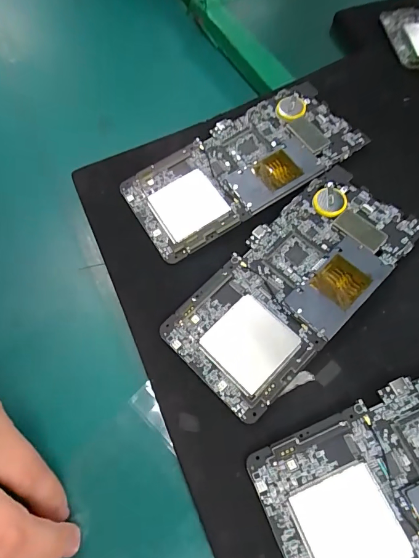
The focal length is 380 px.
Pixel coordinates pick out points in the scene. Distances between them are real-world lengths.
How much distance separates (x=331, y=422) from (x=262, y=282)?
82 millimetres

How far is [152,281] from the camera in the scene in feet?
0.760

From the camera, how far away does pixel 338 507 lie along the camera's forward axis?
174 millimetres

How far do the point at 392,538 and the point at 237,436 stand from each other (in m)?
0.079

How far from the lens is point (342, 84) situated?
272 millimetres

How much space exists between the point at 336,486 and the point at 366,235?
0.134m

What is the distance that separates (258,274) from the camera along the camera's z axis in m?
0.220

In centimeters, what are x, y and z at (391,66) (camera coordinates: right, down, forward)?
(13.3, -15.5, 27.4)

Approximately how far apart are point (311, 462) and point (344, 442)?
0.019m

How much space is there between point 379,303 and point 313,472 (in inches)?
3.79

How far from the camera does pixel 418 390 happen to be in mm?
188

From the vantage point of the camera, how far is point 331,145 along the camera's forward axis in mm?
245

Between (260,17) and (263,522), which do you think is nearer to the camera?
(263,522)

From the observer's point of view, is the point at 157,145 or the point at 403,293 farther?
the point at 157,145

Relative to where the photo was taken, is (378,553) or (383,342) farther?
(383,342)

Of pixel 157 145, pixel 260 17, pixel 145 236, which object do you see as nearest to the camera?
pixel 145 236

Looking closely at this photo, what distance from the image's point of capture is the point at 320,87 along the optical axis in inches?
10.51

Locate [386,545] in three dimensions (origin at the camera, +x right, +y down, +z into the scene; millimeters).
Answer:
(78, 118, 165)

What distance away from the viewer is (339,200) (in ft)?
0.748

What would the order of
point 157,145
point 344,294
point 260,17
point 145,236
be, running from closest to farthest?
point 344,294
point 145,236
point 157,145
point 260,17

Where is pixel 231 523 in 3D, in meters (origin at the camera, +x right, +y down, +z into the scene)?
(0.010, 0.114, 0.176)

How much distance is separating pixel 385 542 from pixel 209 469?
0.274ft

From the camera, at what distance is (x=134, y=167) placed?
0.259 meters
